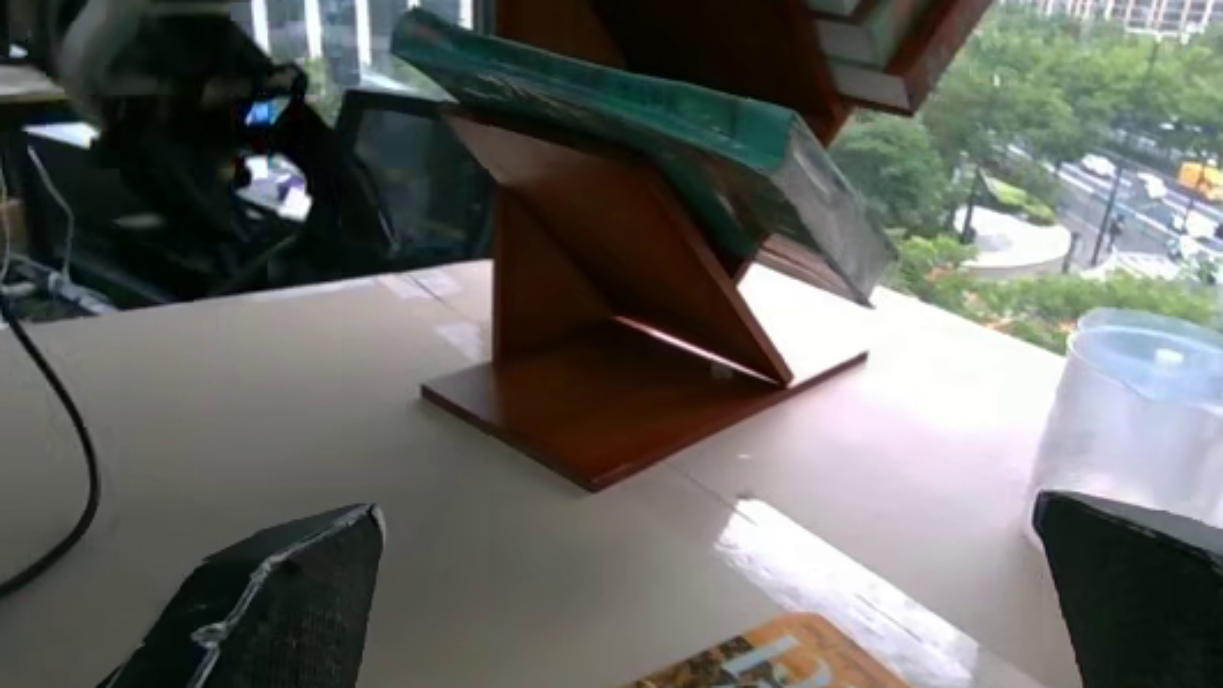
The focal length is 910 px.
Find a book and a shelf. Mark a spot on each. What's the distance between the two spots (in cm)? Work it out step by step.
Book: at (638, 116), depth: about 36.0 cm
Shelf: at (612, 310), depth: about 62.0 cm
Offset in the image plane: about 4.6 cm
Depth offset = 62.0 - 36.0 = 26.0 cm
Distance = sqrt(offset in the image plane^2 + depth offset^2) = sqrt(4.6^2 + 26.0^2) = 26.4 cm
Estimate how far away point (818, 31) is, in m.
0.409
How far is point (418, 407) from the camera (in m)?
0.525
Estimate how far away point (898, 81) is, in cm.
40.5
